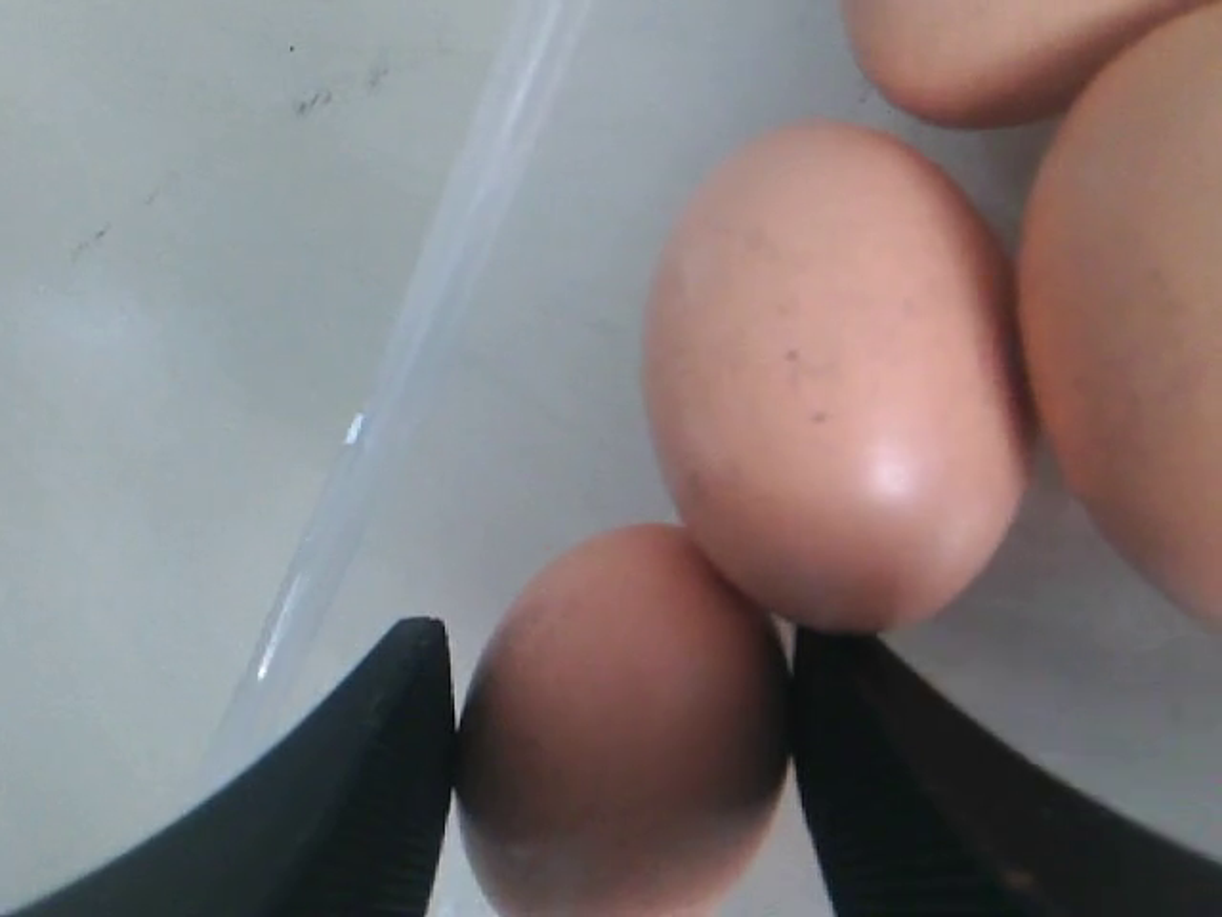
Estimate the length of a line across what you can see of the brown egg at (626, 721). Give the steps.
True span ≈ 3.7 cm
Endpoints: (463, 721), (787, 721)
Span in pixels = 787 − 463 = 324 px
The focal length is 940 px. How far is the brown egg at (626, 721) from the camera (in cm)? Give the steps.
Distance = focal length × true span ÷ span in pixels = 940 × 3.7 ÷ 324 = 10.7 cm
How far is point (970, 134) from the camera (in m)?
0.128
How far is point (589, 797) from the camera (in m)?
0.098
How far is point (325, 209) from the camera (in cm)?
22.2
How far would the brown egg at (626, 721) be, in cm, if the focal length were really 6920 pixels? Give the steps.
Distance = focal length × true span ÷ span in pixels = 6920 × 3.7 ÷ 324 = 79.0 cm
